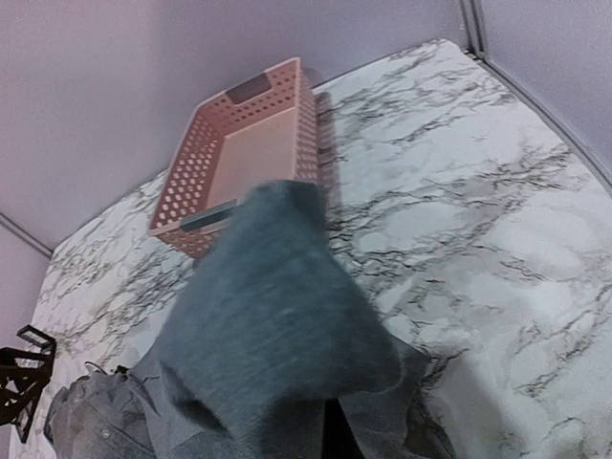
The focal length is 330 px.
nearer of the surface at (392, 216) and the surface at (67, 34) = surface at (392, 216)
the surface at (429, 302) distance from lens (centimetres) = 26.2
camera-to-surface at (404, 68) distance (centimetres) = 47.4
